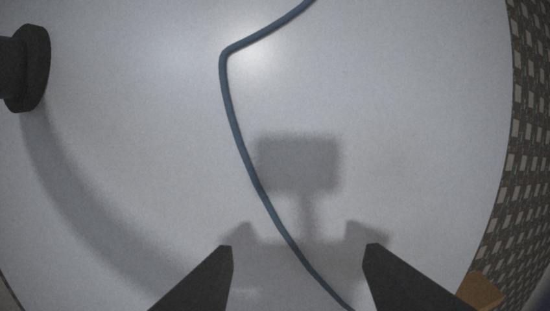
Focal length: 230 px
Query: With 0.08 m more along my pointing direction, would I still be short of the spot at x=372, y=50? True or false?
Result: false
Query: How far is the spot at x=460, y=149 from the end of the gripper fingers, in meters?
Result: Looks like 0.161 m.
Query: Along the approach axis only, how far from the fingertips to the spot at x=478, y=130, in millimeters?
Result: 58 mm more.
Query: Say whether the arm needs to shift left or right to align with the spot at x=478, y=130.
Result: Confirmed: right.
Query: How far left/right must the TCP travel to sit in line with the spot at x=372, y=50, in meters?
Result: Roughly 0.052 m right.
